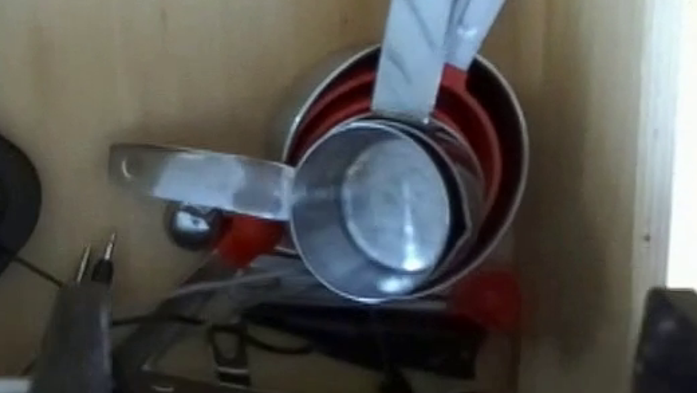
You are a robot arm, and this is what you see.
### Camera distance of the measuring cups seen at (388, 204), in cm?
31 cm

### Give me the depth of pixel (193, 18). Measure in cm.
34 cm

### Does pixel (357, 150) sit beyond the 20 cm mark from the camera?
Yes

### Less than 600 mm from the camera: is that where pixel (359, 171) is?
Yes

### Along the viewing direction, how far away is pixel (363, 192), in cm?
31 cm

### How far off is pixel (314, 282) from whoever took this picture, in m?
0.37 m

